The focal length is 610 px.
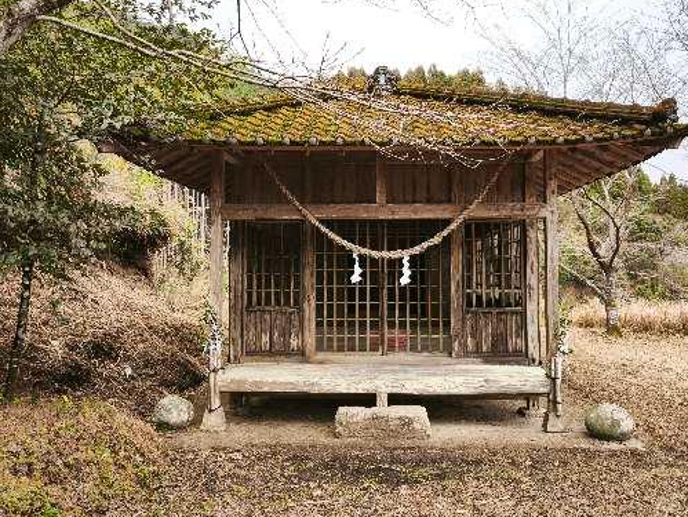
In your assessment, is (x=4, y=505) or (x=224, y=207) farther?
(x=224, y=207)

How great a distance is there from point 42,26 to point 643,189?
24.3 metres

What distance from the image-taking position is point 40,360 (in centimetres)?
883

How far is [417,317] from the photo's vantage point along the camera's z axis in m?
8.94

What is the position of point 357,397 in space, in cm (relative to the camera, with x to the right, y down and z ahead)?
(20, 204, 892)

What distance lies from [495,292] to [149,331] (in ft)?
19.8

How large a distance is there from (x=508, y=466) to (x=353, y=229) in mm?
4081

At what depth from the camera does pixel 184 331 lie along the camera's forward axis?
37.7 ft

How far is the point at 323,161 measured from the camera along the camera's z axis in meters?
8.21

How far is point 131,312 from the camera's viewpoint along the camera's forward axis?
10824 millimetres

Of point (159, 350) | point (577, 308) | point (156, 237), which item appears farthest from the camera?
point (577, 308)

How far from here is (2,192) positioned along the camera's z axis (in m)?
5.91

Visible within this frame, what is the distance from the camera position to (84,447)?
17.9 ft

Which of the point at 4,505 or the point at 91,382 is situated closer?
the point at 4,505

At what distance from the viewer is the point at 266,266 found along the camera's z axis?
29.0 ft

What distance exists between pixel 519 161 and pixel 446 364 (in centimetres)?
287

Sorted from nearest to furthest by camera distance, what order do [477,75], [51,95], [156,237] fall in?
[51,95] → [156,237] → [477,75]

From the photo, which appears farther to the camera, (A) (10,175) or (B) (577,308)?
(B) (577,308)

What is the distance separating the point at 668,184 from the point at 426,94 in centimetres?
2142

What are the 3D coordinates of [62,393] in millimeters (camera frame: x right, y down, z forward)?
(-3825, 1835, 8338)

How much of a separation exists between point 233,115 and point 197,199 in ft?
40.1

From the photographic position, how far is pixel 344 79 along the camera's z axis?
22.9ft

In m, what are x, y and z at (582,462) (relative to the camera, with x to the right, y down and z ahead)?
(2.50, 2.14, 6.35)
